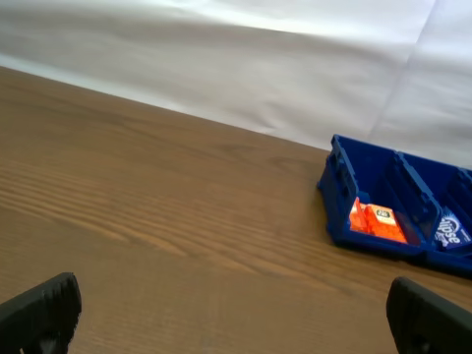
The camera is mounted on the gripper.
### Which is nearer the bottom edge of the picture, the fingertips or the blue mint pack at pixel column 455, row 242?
the fingertips

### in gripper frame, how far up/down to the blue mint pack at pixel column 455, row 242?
16.2 cm down

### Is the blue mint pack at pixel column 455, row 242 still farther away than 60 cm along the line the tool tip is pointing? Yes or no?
no

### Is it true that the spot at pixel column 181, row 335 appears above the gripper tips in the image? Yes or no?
no

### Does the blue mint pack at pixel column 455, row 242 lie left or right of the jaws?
right

